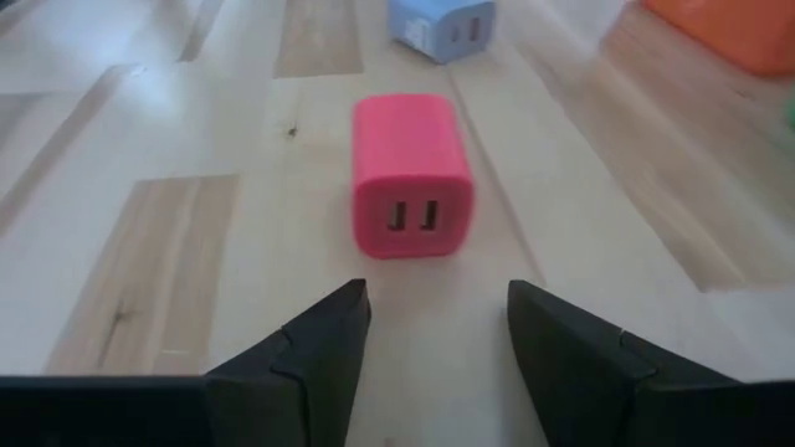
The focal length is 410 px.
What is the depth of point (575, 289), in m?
0.12
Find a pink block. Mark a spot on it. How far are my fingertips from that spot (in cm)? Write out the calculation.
Where the fingertips would meet: at (438, 296), depth ≈ 10.9 cm
Pink block: at (413, 178), depth ≈ 10.6 cm
Forward = object depth - fingertip depth = 10.6 - 10.9 = -0.3 cm
Right of the fingertips ≈ -0.7 cm
Down from the fingertips ≈ -3.1 cm
Total distance = √(forward² + right² + down²) = √((-0.3)² + (-0.7)² + (-3.1)²) = 3.2 cm
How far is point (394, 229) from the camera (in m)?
0.12
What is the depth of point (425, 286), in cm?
11.8
